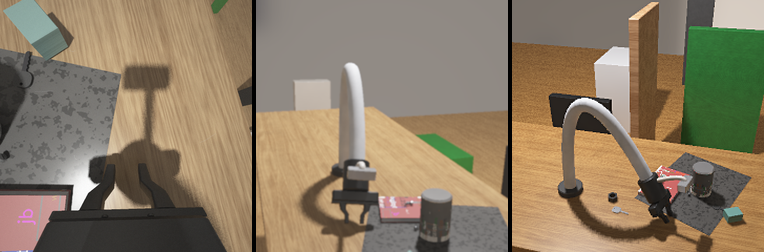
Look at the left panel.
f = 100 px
the key at (24, 74) distance to camera (cm): 14
depth reading for pixel (153, 46) (cm): 17
the block at (37, 28) range from camera (cm): 12
depth to pixel (142, 213) (cm): 8
estimated 3D distance, the block at (37, 28) to pixel (153, 46) (cm): 16
pixel (19, 128) camera distance (cm): 14
